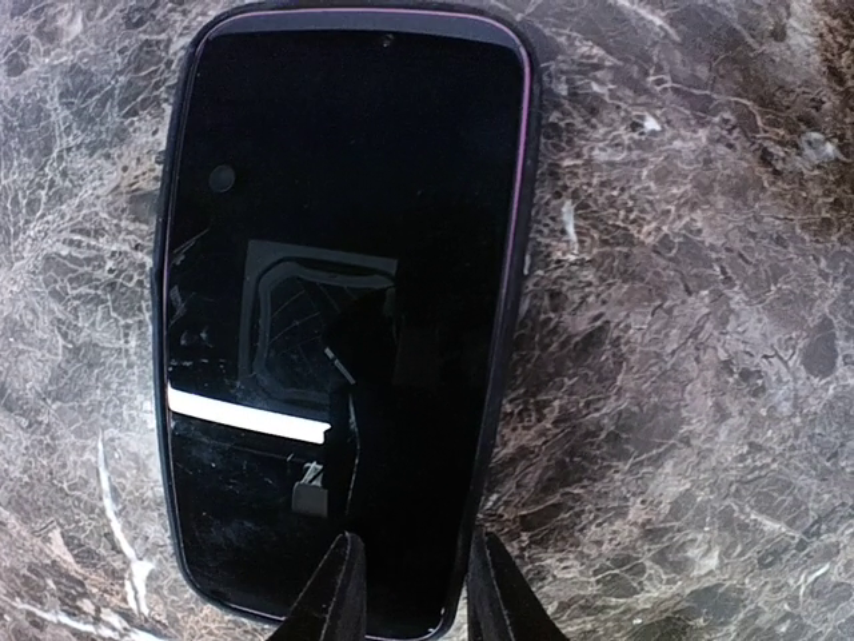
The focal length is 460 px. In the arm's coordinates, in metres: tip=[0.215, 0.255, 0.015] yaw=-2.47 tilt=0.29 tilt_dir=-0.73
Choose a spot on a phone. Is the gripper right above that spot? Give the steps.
Phone: pixel (348, 172)
Going straight down, the gripper lands at: (416, 547)
Offset right in the image ≈ -0.012 m
Offset up in the image ≈ 0.081 m
Image right, in the arm's axes = (cos(yaw), sin(yaw)) = (cos(-2.47), sin(-2.47)) = (-0.783, -0.622)
Image up, in the arm's axes = (-sin(yaw), cos(yaw)) = (0.622, -0.783)
Move = offset right × image right + offset up × image up = -0.012 × (-0.783, -0.622) + 0.081 × (0.622, -0.783) = (0.060, -0.056) m
Target = tip + move = (0.215, 0.255) + (0.060, -0.056) = (0.275, 0.199) m
Distance to move = √(0.060² + (-0.056)²) = 0.082 m
Lined up (within 0.02 m)? 0.082 ≥ 0.02, so no
